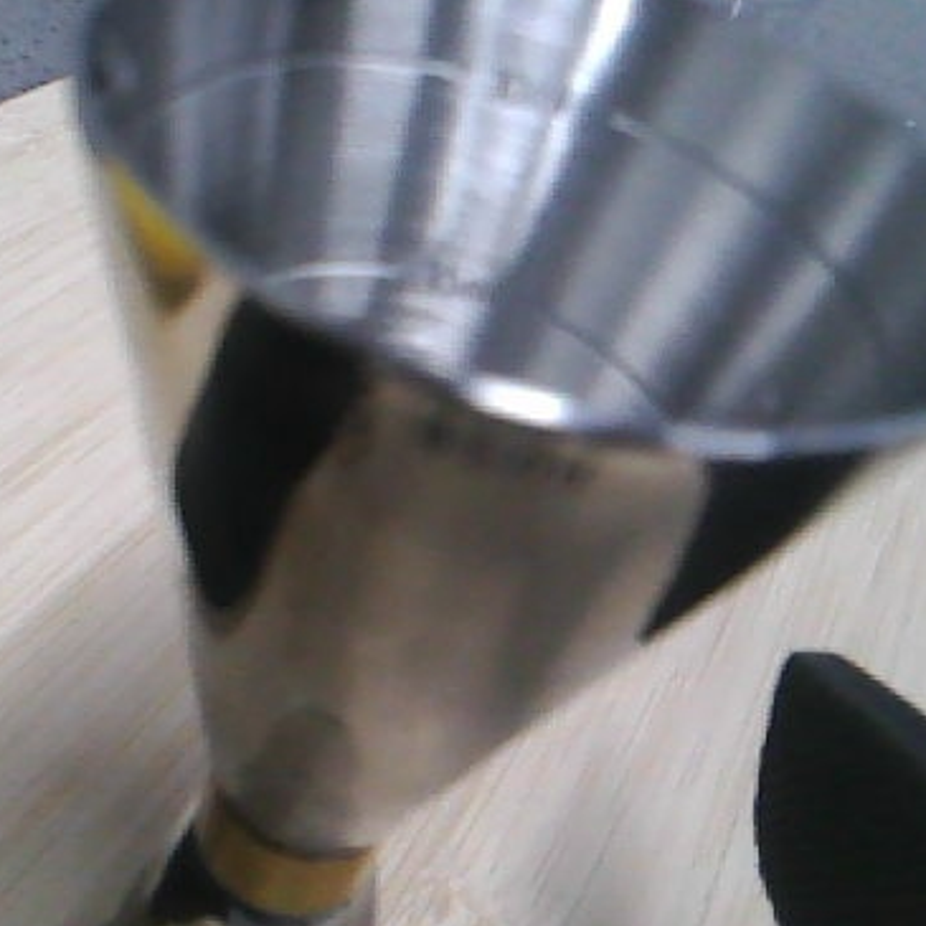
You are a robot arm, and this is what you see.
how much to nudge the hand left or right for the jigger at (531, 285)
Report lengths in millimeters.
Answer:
Roughly 12mm right.
